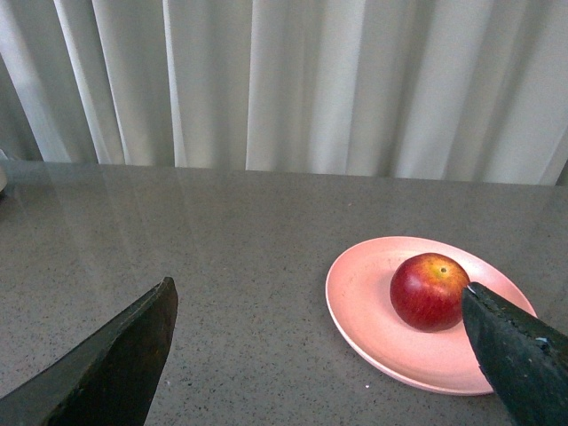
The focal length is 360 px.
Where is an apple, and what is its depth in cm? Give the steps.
Location: (428, 289)
Endpoints: (419, 328), (437, 254)
Apparent span = sqrt((437 - 419)^2 + (328 - 254)^2) = 76 px
Real span ≈ 7.9 cm
Distance from the camera = focal length * real span / apparent span = 360 * 7.9 / 76 = 37.4 cm
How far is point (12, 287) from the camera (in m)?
0.446
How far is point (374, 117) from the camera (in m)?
0.668
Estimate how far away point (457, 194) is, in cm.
66.6
